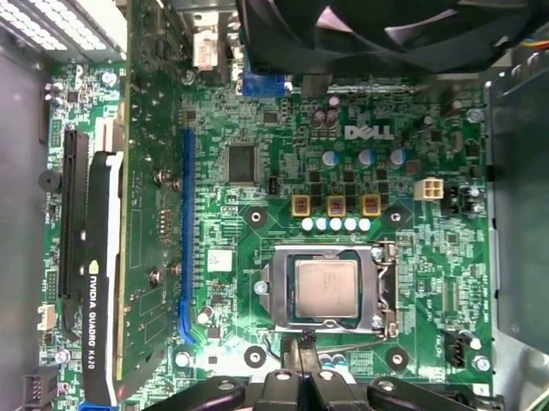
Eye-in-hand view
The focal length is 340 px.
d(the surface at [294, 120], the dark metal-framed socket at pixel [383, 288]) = 103 mm.
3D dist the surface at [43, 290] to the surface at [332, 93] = 194 mm.
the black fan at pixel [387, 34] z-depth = 123 mm.
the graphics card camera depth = 115 mm.
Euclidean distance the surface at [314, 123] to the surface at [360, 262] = 79 mm.
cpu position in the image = [327, 289]
